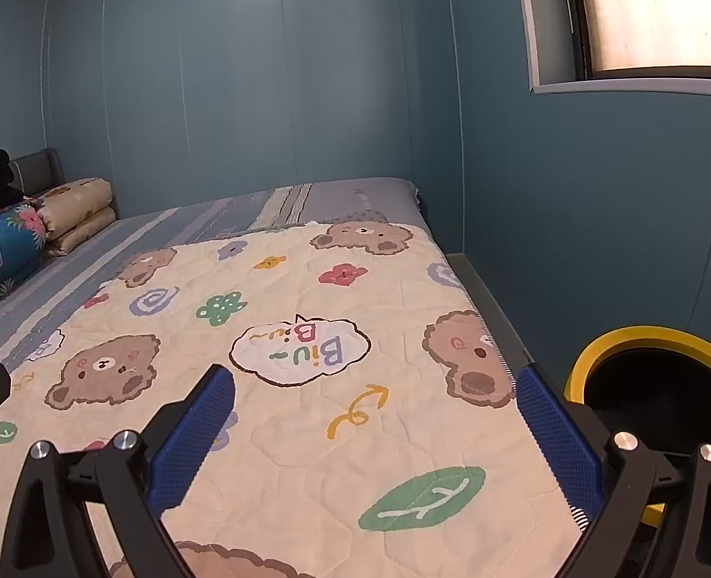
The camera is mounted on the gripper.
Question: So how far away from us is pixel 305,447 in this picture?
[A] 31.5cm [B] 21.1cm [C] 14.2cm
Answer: [A] 31.5cm

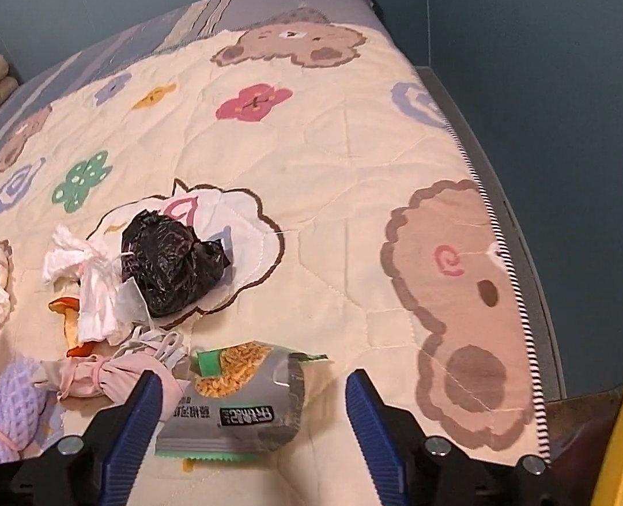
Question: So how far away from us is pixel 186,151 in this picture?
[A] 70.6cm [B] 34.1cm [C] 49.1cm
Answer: [B] 34.1cm

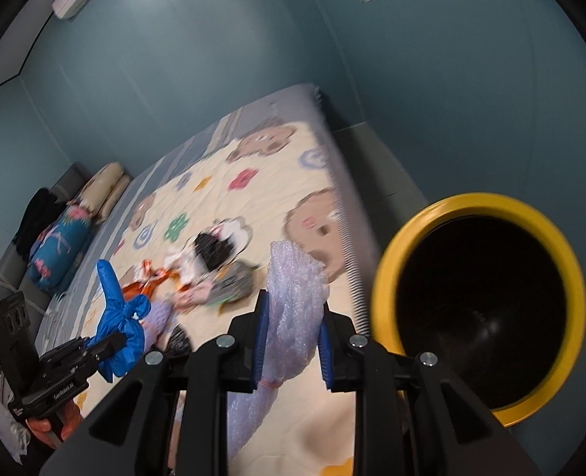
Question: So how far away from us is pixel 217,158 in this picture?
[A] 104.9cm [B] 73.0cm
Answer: [B] 73.0cm

